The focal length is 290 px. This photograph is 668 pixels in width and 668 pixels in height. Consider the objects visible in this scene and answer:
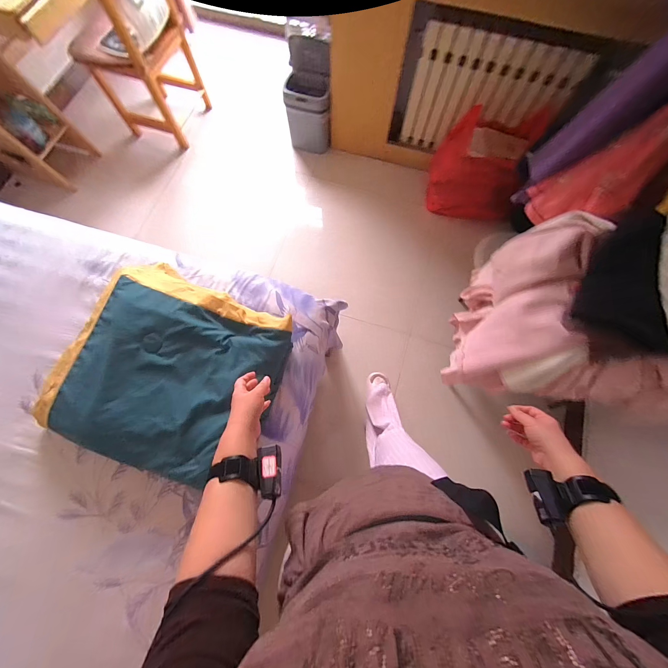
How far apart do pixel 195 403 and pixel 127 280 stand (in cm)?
40.5

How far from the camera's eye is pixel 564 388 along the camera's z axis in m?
0.85

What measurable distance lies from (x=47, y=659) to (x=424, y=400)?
143.3 cm

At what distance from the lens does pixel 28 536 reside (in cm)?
74.7

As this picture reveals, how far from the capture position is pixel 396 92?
4.660 ft

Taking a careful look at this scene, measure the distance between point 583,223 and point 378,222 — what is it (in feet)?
4.11

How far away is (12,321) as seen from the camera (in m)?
0.91

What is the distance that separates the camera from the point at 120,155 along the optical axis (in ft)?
5.69

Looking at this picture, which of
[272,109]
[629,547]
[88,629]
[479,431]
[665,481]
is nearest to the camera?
[629,547]

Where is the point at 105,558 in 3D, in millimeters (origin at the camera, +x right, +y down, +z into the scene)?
(-576, 565, 718)

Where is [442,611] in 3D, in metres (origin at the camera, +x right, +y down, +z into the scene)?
(0.072, 0.182, 0.187)

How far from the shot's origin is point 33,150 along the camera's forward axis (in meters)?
1.54

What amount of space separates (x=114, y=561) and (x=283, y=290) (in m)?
0.85

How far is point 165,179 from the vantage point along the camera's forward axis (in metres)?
1.69

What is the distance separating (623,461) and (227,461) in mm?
1333

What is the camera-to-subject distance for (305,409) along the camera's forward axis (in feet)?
2.98

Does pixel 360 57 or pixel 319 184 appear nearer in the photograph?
pixel 360 57

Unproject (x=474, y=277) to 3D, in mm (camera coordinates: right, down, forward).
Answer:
(586, -235, 1189)

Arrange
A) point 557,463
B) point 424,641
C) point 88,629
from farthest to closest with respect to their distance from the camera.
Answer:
point 88,629
point 557,463
point 424,641

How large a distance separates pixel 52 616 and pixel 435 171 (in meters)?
2.19

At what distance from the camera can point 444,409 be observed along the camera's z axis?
1.41m

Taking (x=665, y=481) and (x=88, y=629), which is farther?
(x=665, y=481)
